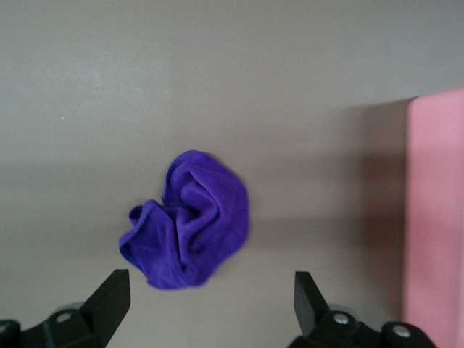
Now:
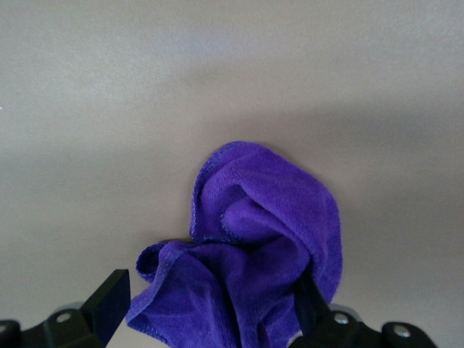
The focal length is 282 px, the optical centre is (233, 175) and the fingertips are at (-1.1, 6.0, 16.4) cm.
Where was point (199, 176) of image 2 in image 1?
[170, 167]
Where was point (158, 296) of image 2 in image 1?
[138, 233]
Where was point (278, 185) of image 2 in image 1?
[209, 173]
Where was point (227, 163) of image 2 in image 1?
[185, 160]
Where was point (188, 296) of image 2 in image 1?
[156, 234]
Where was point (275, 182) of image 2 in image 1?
[207, 172]
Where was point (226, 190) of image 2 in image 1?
[183, 175]
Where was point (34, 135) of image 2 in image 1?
[79, 135]
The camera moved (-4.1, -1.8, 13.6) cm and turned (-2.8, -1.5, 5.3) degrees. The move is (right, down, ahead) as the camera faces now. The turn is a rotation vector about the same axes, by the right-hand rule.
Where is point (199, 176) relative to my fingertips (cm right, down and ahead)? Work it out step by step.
Match in image 1: (170, 167)
Lens distortion: small
With the camera's turn undone = (170, 167) rotated by (2.8, 1.5, -5.3) degrees = (176, 159)
Parallax in x = 176 - 199 = -23 px
Pixels from centre = 176 - 233 = -57 px
Depth = (focal length * move right - pixels from centre * move ahead) / parallax = (282 * (-4.1) - (-57) * 13.6) / (-23) = (-1156.2 - (-775.2)) / (-23) = -381 / (-23) = 16.6 cm
Right of the camera = (x - centre x) * depth / focal length = (199 - 233) * 16.6 / 282 = -2.0 cm
Down from the camera = (y - centre y) * depth / focal length = (176 - 175) * 16.6 / 282 = 0.1 cm
From the fingertips = (right, down, depth) - fingertips = (-2.0, 0.1, 16.6) - (-1.1, 6.0, 16.4) = (-0.9, -5.9, 0.2) cm
Between the fingers? no
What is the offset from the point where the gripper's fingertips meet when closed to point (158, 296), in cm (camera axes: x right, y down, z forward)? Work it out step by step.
Match in image 1: (138, 233)
Lens distortion: small
With the camera's turn undone = (138, 233) rotated by (2.8, 1.5, -5.3) degrees = (152, 226)
Parallax in y = 226 - 296 = -70 px
Pixels from centre = 226 - 175 = 51 px
Depth = (focal length * move down - pixels from centre * move ahead) / parallax = (282 * (-1.8) - 51 * 13.6) / (-70) = (-507.6 - 693.6) / (-70) = -1201.2 / (-70) = 17.2 cm
Right of the camera ≈ -4.6 cm
Down from the camera ≈ 7.5 cm
From the fingertips = (right, down, depth) - fingertips = (-4.6, 7.5, 17.2) - (-1.1, 6.0, 16.4) = (-3.5, 1.5, 0.8) cm
Between the fingers? maybe
